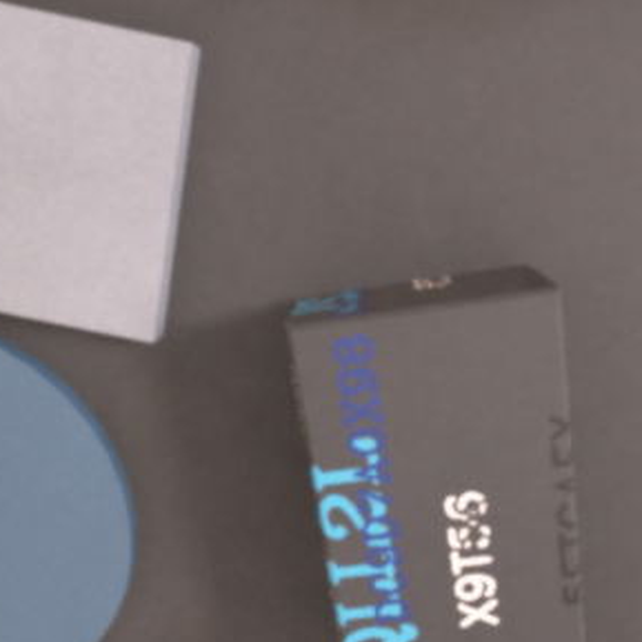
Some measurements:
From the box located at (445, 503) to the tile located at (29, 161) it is 9.3 cm.
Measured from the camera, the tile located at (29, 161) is 14.1 cm away.
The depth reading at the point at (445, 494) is 12.6 cm.
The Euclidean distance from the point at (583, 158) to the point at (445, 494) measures 6.5 cm.
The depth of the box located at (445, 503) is 12.6 cm.
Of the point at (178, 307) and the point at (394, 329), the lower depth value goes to the point at (394, 329).
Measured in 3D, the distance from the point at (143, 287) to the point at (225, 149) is 2.9 cm.
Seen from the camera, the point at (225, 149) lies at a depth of 14.5 cm.
